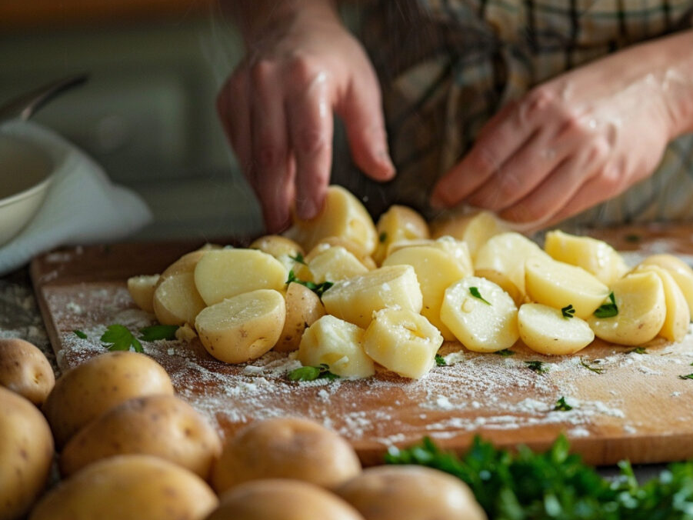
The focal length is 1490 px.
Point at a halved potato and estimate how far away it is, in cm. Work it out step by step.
Location: (241, 325)
Endpoints: (202, 343), (284, 307)
Apparent size = sqrt((284 - 202)^2 + (343 - 307)^2) = 90 px
True size: about 5.3 cm
Depth = focal length * true size / apparent size = 1490 * 5.3 / 90 = 87.7 cm
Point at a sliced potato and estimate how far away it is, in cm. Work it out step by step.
Location: (374, 294)
Endpoints: (324, 305), (419, 284)
Apparent size = sqrt((419 - 324)^2 + (305 - 284)^2) = 97 px
True size: about 5.9 cm
Depth = focal length * true size / apparent size = 1490 * 5.9 / 97 = 90.6 cm
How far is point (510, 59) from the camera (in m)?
1.18
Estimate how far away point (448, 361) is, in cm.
89.2
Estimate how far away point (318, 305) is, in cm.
90.9
